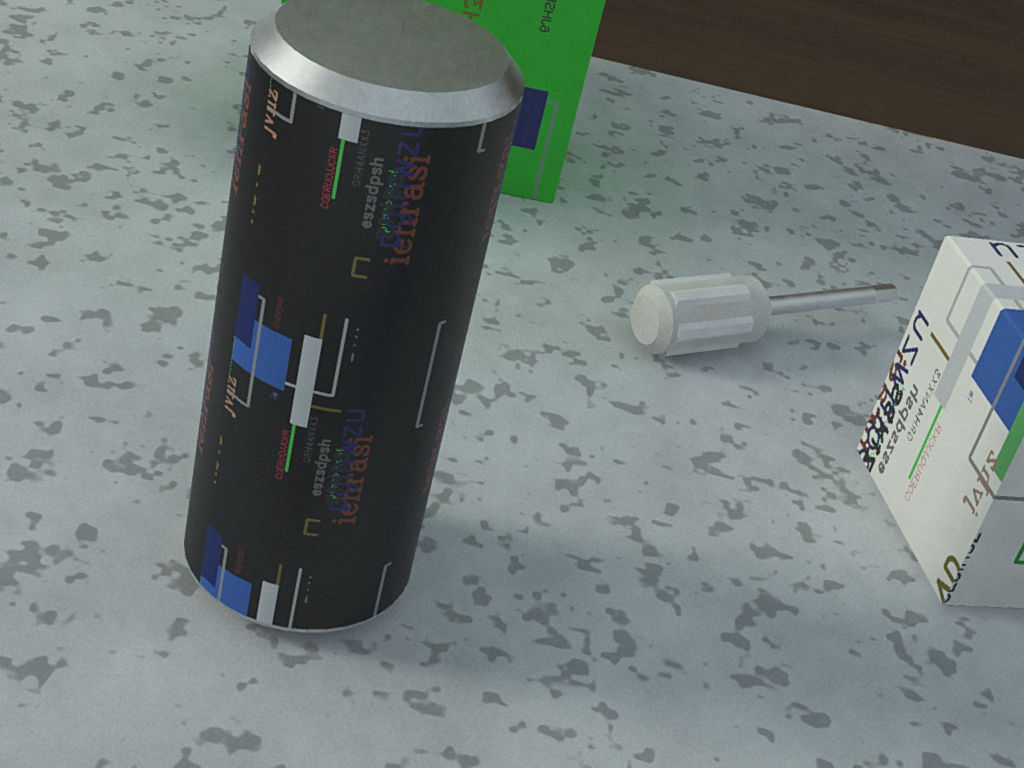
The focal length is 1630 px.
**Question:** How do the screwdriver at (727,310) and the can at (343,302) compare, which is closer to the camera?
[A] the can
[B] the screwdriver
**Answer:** [A] the can

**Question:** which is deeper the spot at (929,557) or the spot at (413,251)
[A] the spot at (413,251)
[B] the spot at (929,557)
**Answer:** [B] the spot at (929,557)

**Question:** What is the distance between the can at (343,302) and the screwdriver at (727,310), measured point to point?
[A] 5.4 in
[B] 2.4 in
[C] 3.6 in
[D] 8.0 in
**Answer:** [D] 8.0 in

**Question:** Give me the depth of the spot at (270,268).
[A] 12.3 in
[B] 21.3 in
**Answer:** [A] 12.3 in

